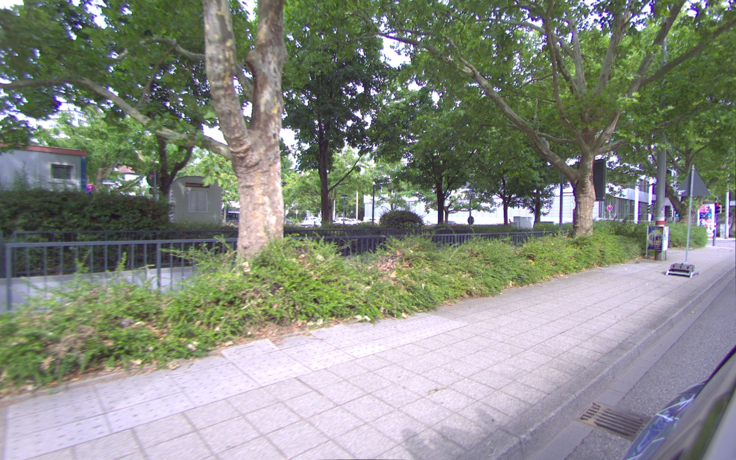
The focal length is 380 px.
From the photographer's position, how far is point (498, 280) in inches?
290

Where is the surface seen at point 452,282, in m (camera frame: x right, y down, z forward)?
(1.53, 0.93, 6.52)

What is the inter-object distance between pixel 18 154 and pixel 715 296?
19484mm

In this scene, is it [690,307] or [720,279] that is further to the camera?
[720,279]

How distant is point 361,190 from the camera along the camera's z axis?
34.9 metres

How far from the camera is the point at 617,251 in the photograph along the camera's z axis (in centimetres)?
1215

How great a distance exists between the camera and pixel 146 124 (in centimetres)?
489

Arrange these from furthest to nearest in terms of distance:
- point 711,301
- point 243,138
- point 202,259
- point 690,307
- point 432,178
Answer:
point 432,178
point 711,301
point 690,307
point 202,259
point 243,138

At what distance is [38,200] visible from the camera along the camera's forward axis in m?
8.45

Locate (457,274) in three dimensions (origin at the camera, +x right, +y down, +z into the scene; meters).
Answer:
(1.69, 0.85, 6.83)

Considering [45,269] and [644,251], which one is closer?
[45,269]

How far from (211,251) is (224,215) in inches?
1961

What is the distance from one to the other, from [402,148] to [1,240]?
784 inches

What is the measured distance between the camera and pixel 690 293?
767cm

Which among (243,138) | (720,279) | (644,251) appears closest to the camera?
(243,138)

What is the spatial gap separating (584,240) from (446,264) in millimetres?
6723

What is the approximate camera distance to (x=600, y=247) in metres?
11.3

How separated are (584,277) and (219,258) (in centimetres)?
838

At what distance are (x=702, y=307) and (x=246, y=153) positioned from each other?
328 inches

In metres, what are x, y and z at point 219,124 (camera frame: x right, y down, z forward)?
(-1.70, -1.15, 4.49)

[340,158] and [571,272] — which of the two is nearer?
[571,272]

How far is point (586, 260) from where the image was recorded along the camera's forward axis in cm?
1044

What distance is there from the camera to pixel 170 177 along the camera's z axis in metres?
14.1
